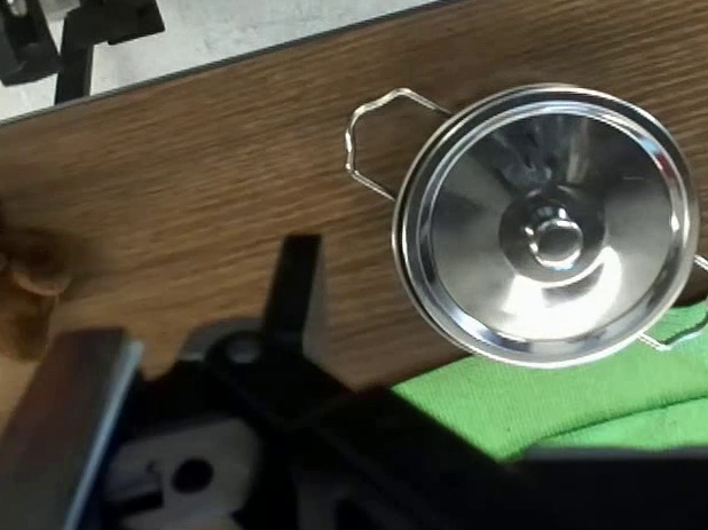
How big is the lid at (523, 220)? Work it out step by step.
Physical size ≈ 9.5 cm
Edges: (400, 196), (694, 255)
Apparent size = sqrt((694 - 400)^2 + (255 - 196)^2) = 300 px
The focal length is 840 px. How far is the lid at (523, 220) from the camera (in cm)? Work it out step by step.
Depth = focal length * physical size / apparent size = 840 * 9.5 / 300 = 26.6 cm
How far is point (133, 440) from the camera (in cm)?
10.2
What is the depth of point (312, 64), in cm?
29.6
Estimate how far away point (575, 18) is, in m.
0.293
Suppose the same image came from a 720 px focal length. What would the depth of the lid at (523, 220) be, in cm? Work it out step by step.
Depth = focal length * physical size / apparent size = 720 * 9.5 / 300 = 22.8 cm
